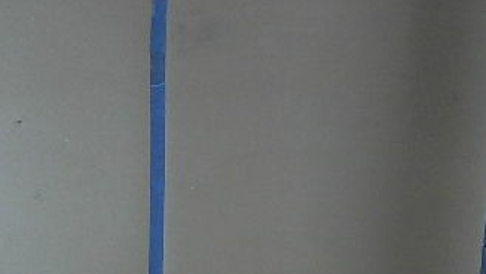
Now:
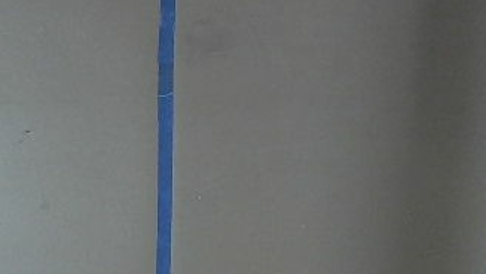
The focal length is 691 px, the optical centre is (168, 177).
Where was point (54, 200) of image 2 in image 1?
[46, 190]
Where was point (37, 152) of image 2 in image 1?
[29, 143]
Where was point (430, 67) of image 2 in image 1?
[422, 57]
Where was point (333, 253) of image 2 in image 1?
[325, 243]
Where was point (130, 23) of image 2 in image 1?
[121, 12]
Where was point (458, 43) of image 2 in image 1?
[450, 33]
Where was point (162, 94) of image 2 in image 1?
[154, 84]
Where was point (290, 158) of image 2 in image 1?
[282, 148]
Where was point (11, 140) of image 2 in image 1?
[2, 131]
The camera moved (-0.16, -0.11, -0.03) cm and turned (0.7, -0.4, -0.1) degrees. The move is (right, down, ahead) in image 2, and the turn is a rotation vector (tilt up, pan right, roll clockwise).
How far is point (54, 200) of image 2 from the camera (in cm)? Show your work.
In image 1: (46, 190)
Lens distortion: small
Corrected for the turn = (46, 190) rotated by (-0.7, 0.4, 0.1) degrees = (51, 198)
Shift in x = 51 − 54 = -3 px, too small to triangulate
Depth by eye ≈ 47.8 cm
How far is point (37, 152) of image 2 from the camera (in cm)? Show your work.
In image 1: (29, 143)
Lens distortion: small
Corrected for the turn = (29, 143) rotated by (-0.7, 0.4, 0.1) degrees = (34, 151)
Shift in x = 34 − 37 = -3 px, too small to triangulate
Depth by eye ≈ 47.0 cm
